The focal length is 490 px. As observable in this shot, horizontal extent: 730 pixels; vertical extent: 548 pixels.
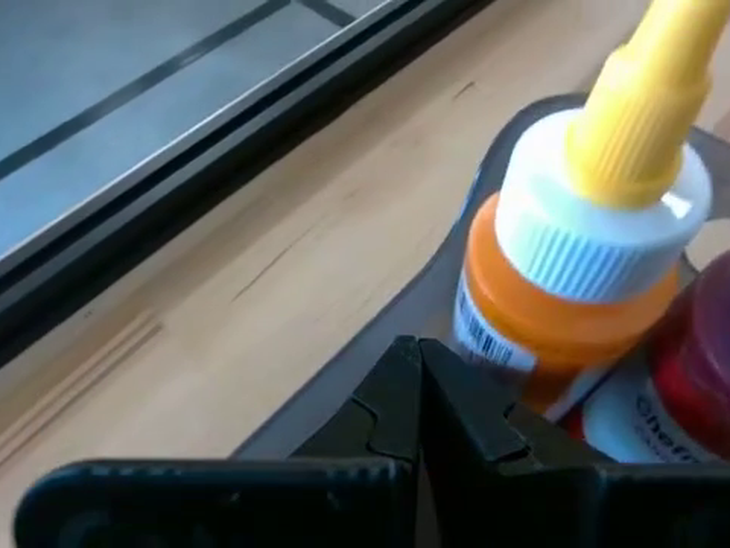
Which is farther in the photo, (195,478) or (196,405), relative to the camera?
(196,405)

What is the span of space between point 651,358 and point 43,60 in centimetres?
202.9

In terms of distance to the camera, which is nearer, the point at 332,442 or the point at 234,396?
the point at 332,442

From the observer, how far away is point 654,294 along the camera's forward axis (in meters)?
0.087

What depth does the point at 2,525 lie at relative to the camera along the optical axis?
141mm

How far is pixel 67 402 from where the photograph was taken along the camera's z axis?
0.159 m

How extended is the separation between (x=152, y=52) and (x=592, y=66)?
172.4cm

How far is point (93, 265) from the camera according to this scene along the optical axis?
0.175m

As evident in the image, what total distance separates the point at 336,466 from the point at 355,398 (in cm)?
4.1

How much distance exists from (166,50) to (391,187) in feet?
5.629

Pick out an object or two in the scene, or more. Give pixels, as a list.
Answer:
- orange bottle [558,289]

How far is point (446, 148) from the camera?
204 millimetres

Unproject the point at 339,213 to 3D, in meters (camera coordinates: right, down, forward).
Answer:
(-0.010, -0.023, 0.191)

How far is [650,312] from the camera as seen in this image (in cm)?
8.7

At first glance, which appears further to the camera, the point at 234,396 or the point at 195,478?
the point at 234,396

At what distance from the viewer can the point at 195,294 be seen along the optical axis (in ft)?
0.580

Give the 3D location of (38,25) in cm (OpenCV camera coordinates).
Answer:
(-113.6, -86.6, 173.7)

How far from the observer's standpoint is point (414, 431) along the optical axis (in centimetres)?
6.6
